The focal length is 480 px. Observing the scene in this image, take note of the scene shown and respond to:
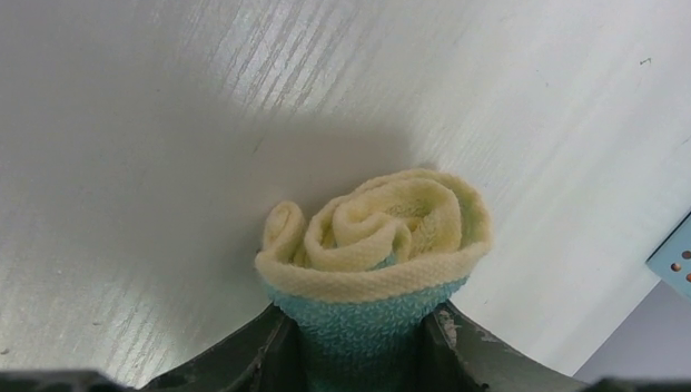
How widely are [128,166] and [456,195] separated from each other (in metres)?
0.082

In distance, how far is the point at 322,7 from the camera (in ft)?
0.319

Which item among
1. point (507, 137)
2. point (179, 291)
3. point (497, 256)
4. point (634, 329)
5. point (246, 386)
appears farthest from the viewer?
point (634, 329)

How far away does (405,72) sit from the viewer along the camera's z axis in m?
0.120

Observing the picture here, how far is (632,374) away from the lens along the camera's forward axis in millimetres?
640

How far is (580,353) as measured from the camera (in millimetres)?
557

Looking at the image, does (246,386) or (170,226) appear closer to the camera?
(246,386)

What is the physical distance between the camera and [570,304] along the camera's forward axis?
375 mm

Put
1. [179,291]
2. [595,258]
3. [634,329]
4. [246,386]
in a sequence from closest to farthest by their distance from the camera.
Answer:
[246,386], [179,291], [595,258], [634,329]

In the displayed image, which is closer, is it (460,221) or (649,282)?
(460,221)

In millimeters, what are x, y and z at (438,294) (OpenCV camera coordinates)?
(22, 23, 111)

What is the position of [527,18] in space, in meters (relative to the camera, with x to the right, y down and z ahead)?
(0.052, -0.050, 0.136)

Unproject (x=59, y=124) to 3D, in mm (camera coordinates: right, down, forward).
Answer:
(-47, -12, 82)

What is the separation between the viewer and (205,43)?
88 millimetres

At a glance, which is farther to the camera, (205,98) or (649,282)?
(649,282)

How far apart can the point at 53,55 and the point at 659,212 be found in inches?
16.34

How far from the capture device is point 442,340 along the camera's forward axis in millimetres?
89

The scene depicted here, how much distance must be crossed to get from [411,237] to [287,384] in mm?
50

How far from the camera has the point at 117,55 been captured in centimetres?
8.1

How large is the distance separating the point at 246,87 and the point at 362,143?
0.038 m

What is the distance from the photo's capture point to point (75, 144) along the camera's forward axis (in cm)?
8.5

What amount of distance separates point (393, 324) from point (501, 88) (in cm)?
8.3

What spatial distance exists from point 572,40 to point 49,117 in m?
0.148
